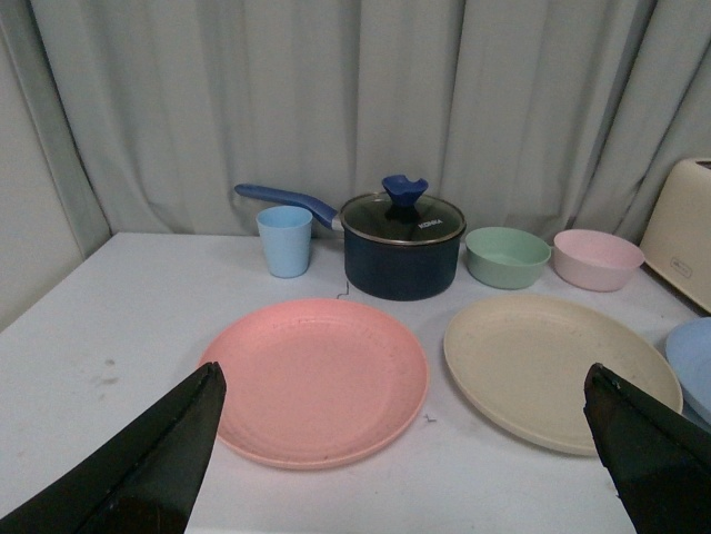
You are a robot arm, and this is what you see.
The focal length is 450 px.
ok so the point at (497, 316) and the pink plate, which one is further away from the camera in this shot Answer: the point at (497, 316)
Which is further off, the beige plate at (556, 368) or the point at (631, 389)? Answer: the beige plate at (556, 368)
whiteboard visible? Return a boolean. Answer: false
What is the distance between the camera and the point at (414, 198)? Answer: 573 mm
